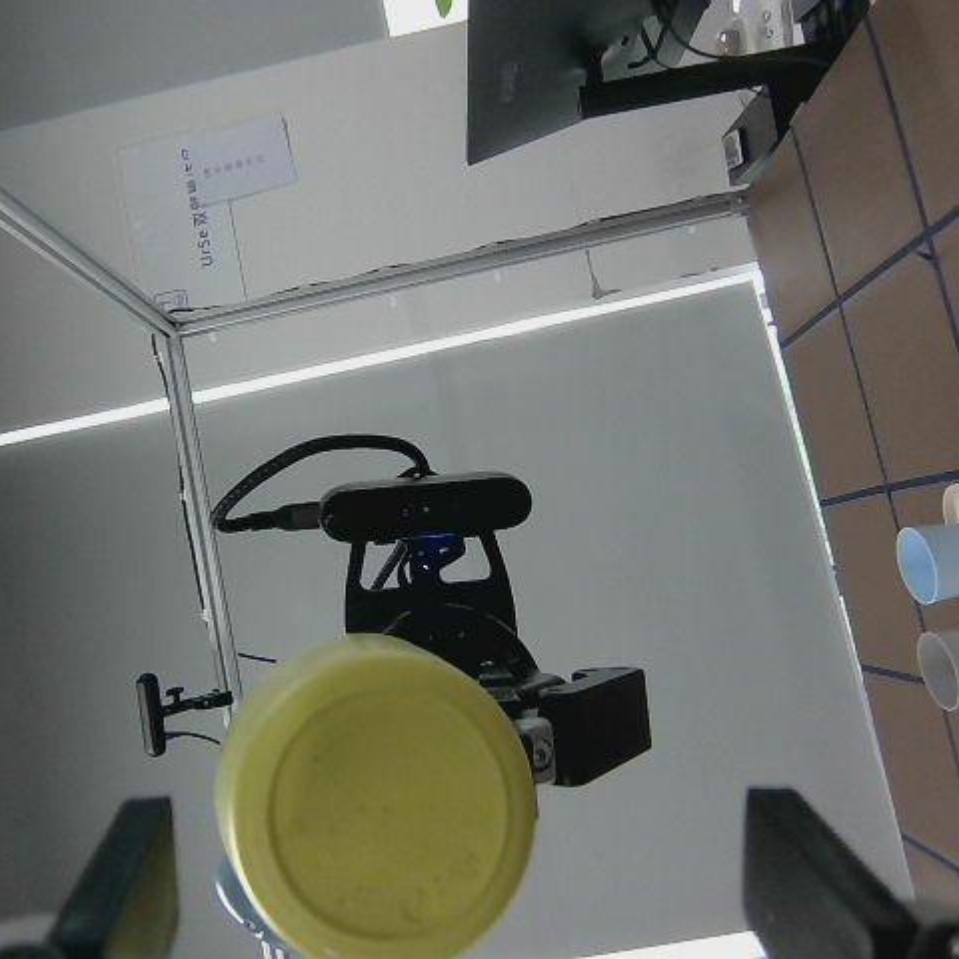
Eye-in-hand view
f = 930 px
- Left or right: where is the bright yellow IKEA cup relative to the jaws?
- left
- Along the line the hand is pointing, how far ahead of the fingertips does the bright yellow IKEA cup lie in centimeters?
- 4.0 cm
